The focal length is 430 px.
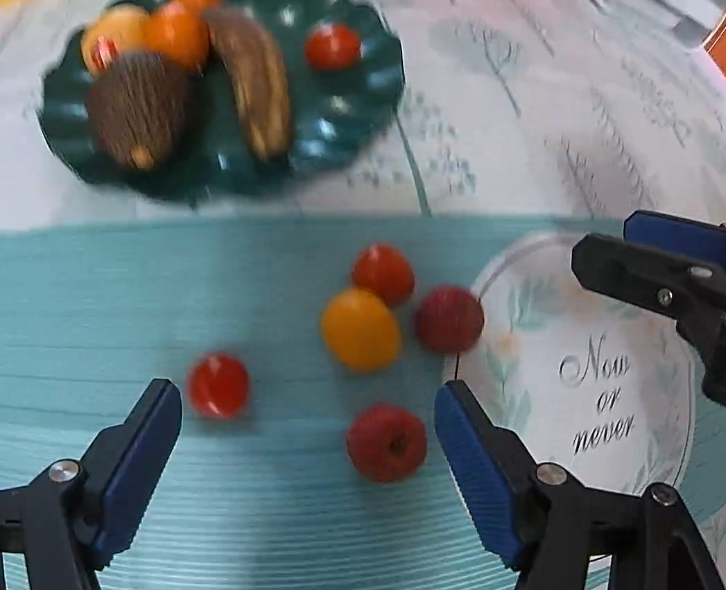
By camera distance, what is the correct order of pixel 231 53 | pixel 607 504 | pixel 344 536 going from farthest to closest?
1. pixel 231 53
2. pixel 344 536
3. pixel 607 504

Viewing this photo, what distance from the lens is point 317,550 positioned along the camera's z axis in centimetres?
16.6

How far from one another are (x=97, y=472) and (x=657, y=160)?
0.434 meters

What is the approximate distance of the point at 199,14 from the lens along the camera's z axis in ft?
0.728

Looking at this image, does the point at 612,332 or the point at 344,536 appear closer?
the point at 344,536

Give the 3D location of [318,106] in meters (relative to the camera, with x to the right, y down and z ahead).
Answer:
(-0.025, -0.117, 0.247)

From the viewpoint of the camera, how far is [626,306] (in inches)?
9.58

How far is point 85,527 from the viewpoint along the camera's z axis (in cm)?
5.8

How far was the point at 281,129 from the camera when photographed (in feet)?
0.675

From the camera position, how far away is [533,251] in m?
0.242

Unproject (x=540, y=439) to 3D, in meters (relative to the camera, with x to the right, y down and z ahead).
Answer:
(0.095, 0.075, 0.203)

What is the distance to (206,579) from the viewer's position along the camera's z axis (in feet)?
0.496

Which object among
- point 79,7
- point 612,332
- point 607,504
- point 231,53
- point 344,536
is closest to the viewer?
point 607,504

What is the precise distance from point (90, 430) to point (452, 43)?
371 millimetres

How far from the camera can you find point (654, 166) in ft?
1.001

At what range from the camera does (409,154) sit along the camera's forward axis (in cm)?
25.1

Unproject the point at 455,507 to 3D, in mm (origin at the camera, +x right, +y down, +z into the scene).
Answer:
(47, 101, 184)

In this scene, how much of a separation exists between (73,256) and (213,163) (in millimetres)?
94

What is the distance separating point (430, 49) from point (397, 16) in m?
0.049

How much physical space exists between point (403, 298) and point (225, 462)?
4.38 inches

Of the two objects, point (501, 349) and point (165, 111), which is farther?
point (501, 349)

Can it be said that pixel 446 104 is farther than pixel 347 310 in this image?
Yes

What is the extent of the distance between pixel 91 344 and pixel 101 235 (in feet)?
0.203
